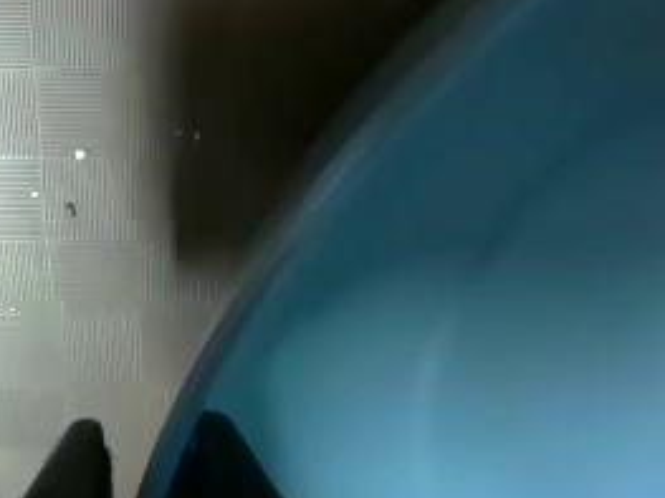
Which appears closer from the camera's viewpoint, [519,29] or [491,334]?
[519,29]

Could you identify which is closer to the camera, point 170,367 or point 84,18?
point 84,18

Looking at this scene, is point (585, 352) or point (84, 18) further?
point (585, 352)

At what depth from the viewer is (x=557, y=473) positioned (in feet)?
0.430

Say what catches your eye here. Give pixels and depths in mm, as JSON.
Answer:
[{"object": "plate", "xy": [597, 241], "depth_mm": 114}]

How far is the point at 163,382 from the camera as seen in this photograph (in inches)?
4.97

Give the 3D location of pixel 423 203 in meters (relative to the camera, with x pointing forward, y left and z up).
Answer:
(0.104, -0.010, 0.006)

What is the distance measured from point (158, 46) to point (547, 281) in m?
0.058

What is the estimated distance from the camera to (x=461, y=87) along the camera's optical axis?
0.097 metres

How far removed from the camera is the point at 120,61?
0.335ft

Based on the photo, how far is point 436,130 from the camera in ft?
0.324

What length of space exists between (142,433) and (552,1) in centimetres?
8.5

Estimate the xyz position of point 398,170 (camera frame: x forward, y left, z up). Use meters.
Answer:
(0.100, -0.007, 0.009)

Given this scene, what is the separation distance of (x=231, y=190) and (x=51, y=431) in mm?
50

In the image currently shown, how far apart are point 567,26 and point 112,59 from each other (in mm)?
53

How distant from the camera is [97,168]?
108 millimetres

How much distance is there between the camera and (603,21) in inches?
3.82

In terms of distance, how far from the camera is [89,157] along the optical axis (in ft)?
0.352
